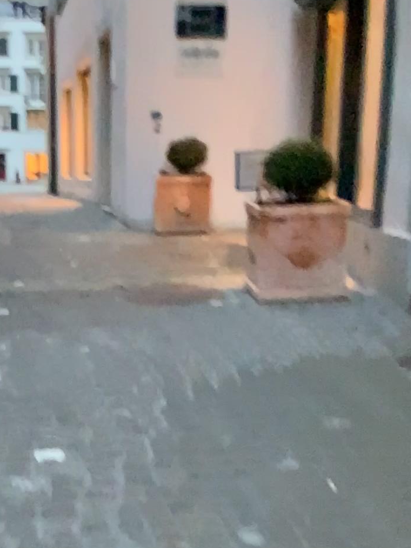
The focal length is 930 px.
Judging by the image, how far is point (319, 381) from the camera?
3.82 meters

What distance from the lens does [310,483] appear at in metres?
2.89

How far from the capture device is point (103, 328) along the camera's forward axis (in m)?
4.57

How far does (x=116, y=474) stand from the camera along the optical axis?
2.94 metres

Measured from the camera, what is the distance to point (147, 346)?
4288mm

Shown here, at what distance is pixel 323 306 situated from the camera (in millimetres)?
4977

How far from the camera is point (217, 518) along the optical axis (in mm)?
2651
